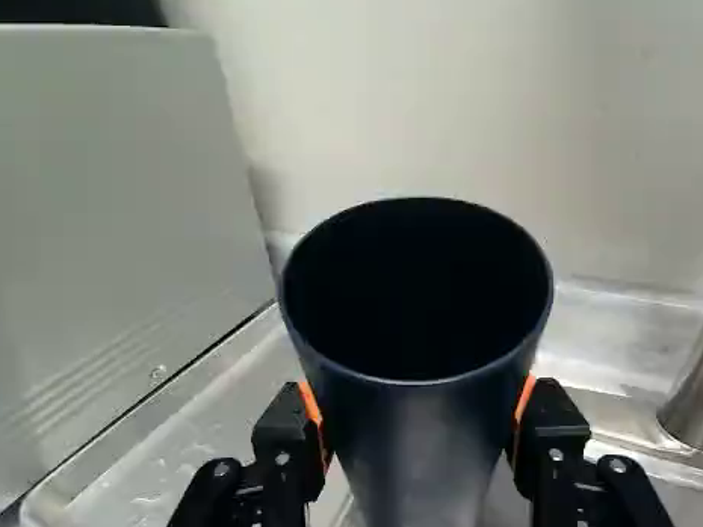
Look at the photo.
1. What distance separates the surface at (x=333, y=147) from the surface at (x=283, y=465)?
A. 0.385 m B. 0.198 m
A.
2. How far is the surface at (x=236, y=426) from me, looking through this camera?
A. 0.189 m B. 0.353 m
B.
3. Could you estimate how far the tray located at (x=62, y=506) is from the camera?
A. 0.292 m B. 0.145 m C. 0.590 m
A.
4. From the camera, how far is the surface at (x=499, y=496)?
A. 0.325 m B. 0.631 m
A.
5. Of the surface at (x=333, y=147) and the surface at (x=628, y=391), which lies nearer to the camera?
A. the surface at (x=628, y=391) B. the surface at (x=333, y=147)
A.
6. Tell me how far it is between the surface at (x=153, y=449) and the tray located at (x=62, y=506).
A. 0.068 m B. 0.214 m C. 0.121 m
A.
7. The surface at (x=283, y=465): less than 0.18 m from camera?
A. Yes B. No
A.
